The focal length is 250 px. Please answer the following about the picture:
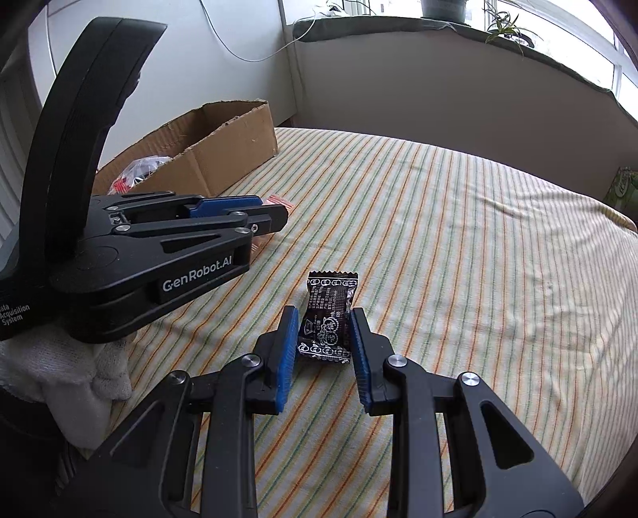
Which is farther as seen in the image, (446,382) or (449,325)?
(449,325)

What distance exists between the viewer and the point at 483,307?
4.88 inches

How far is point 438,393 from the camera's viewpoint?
0.213 ft

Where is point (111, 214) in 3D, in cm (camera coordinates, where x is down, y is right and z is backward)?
(-1.8, -10.3, -8.8)

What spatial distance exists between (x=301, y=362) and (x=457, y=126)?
689 mm

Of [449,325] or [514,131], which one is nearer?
[449,325]

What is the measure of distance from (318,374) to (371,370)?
0.155ft

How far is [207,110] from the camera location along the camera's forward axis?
0.293 m

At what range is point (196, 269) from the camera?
0.253 feet

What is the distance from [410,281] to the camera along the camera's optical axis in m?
0.144

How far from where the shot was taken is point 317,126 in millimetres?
747

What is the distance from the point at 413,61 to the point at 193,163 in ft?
1.978

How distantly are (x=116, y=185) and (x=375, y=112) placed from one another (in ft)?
2.202

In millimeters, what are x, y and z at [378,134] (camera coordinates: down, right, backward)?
(-354, 176, -670)

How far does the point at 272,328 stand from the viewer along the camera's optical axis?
13.3cm

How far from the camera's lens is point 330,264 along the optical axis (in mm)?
159

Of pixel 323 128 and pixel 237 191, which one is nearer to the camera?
pixel 237 191

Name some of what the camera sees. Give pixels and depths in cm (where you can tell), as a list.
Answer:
- box (239,139): 20.9 cm
- black snack packet (328,314): 12.2 cm
- white cloth (80,378)
